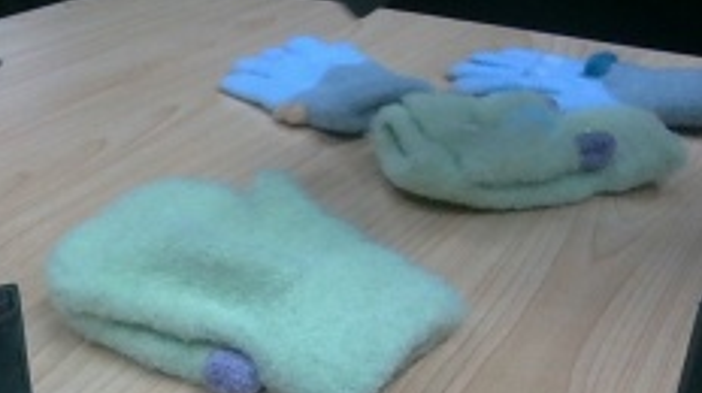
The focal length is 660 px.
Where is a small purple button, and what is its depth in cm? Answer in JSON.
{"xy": [234, 373], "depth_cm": 17.0}
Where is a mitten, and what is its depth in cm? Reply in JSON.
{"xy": [255, 297], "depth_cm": 18.5}
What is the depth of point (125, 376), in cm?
18.5
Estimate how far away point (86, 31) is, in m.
0.472
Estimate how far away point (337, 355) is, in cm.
16.5
